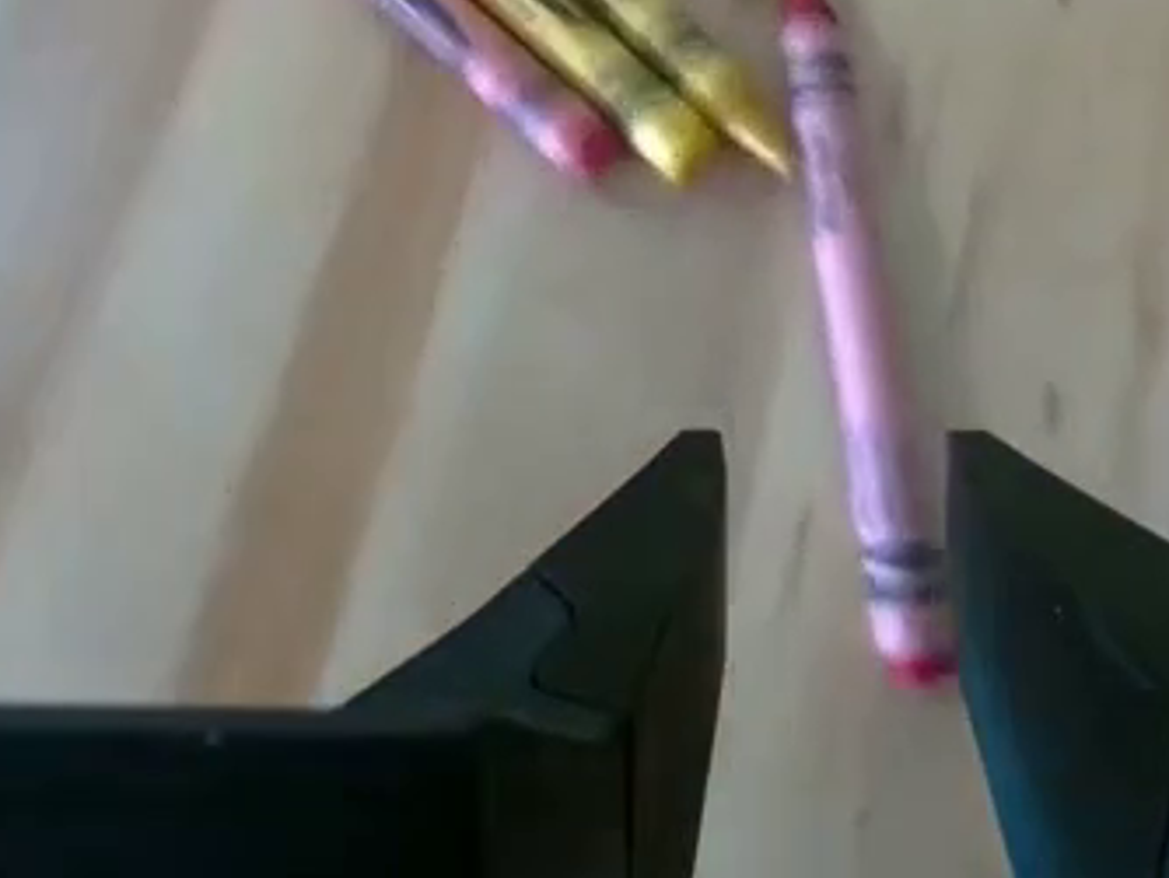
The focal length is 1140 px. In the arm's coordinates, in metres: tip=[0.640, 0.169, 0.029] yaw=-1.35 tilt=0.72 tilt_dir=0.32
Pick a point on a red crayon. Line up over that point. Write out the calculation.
Red crayon: at (428, 5)
Spot straight below the gripper: (848, 531)
Offset right in the image ~ -0.055 m
Offset up in the image ~ 0.072 m
Image right, in the arm's axes = (cos(yaw), sin(yaw)) = (cos(-1.35), sin(-1.35)) = (0.219, -0.976)
Image up, in the arm's axes = (-sin(yaw), cos(yaw)) = (0.976, 0.219)
Move = offset right * image right + offset up * image up = -0.055 * (0.219, -0.976) + 0.072 * (0.976, 0.219) = (0.058, 0.069) m
Goal = tip + move = (0.640, 0.169) + (0.058, 0.069) = (0.698, 0.238) m
Length of the move = sqrt(0.058**2 + 0.069**2) = 0.090 m
Lined up to begin with (within 0.02 m)? 0.090 >= 0.02, so no
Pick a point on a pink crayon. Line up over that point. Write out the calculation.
Pink crayon: at (894, 522)
Spot straight below the gripper: (848, 531)
Offset right in the image ~ 0.005 m
Offset up in the image ~ 0.001 m
Image right, in the arm's axes = (cos(yaw), sin(yaw)) = (cos(-1.35), sin(-1.35)) = (0.219, -0.976)
Image up, in the arm's axes = (-sin(yaw), cos(yaw)) = (0.976, 0.219)
Move = offset right * image right + offset up * image up = 0.005 * (0.219, -0.976) + 0.001 * (0.976, 0.219) = (0.002, -0.005) m
Goal = tip + move = (0.640, 0.169) + (0.002, -0.005) = (0.642, 0.164) m
Length of the move = sqrt(0.002**2 + (-0.005)**2) = 0.005 m
Lined up to begin with (within 0.02 m)? 0.005 < 0.02, so yes
